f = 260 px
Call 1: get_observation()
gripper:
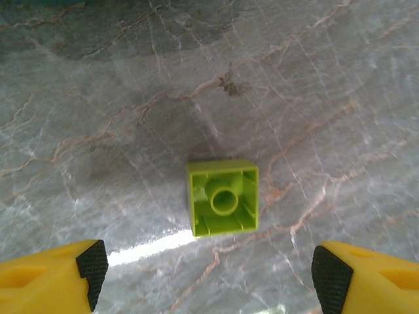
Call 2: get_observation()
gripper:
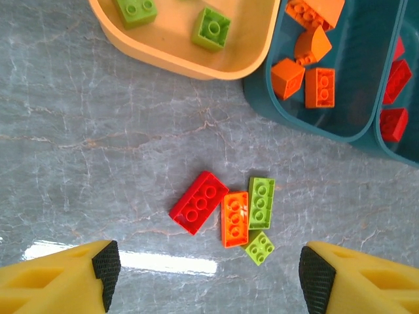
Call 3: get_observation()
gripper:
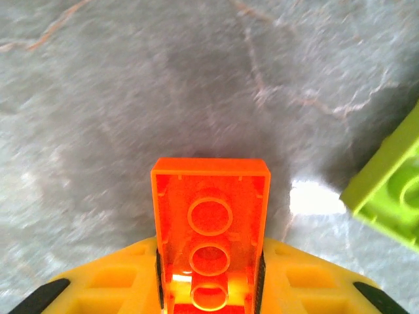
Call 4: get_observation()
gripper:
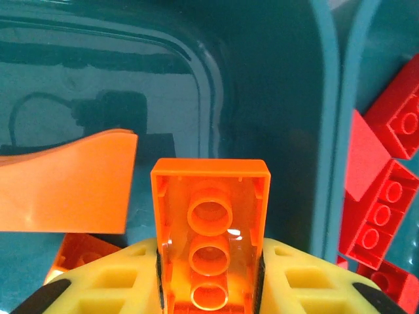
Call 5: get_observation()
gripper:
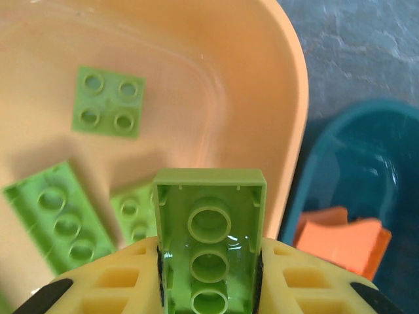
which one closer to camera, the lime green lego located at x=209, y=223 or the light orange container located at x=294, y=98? The lime green lego.
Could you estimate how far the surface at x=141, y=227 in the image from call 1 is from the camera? The surface at x=141, y=227 in the image from call 1 sits about 138 millimetres away.
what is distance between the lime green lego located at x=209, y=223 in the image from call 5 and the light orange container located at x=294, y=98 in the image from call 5 Around 68 millimetres.
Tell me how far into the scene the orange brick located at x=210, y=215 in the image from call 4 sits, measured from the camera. Somewhere near 76 millimetres.
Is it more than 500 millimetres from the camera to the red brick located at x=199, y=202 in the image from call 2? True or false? false
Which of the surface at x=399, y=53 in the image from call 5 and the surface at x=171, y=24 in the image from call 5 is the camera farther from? The surface at x=399, y=53 in the image from call 5, I'd say.
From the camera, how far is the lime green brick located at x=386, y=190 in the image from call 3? Roughly 80 millimetres from the viewpoint.
